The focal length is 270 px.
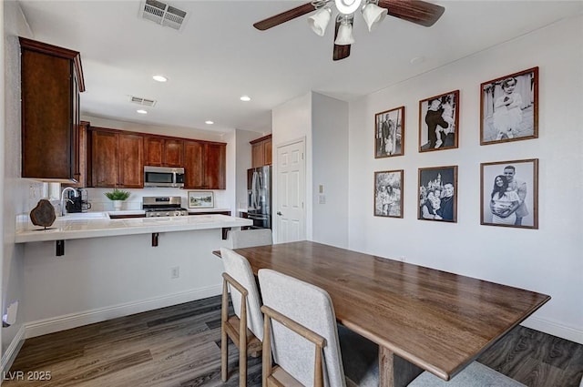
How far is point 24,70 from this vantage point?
204cm

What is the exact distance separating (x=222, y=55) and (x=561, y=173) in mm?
3188

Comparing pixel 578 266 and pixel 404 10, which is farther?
pixel 578 266

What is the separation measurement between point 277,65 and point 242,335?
261cm

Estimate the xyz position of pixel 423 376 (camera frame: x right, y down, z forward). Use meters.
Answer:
(0.53, 0.73, 1.08)

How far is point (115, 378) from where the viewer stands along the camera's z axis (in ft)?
5.72

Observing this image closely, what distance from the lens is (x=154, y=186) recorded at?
5352 mm

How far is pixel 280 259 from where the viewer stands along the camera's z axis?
1.84 m

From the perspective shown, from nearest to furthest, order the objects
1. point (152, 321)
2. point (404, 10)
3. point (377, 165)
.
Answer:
point (404, 10) → point (152, 321) → point (377, 165)

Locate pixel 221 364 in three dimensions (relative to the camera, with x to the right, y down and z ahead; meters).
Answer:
(-0.45, 1.11, 1.75)

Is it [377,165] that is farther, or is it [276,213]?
[276,213]

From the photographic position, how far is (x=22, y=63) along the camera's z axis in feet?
6.68

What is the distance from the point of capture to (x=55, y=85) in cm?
215

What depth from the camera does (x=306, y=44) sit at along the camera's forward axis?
2.51 m

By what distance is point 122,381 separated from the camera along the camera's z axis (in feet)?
5.62

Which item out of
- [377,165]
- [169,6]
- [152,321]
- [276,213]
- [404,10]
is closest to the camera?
[404,10]

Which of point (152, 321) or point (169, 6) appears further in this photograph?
point (152, 321)

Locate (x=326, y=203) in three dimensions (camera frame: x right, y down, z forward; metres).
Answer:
(0.49, 0.14, 3.80)

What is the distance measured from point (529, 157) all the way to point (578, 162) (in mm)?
306

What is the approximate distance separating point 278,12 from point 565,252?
3.00 m

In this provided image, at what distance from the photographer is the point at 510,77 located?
2477 millimetres

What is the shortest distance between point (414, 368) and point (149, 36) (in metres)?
3.02

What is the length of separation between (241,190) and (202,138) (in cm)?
163
